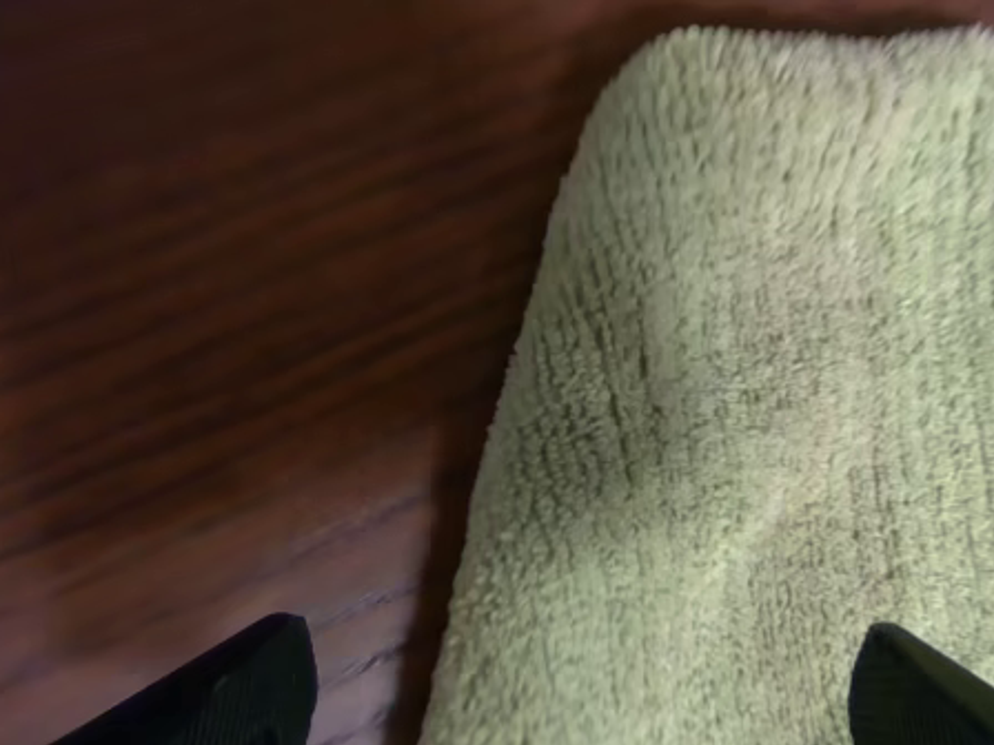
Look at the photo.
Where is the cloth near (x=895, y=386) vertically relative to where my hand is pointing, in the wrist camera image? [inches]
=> 0.3in up
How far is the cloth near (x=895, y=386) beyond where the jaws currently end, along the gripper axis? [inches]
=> 2.7in
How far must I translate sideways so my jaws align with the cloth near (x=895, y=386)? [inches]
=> 2.7in right
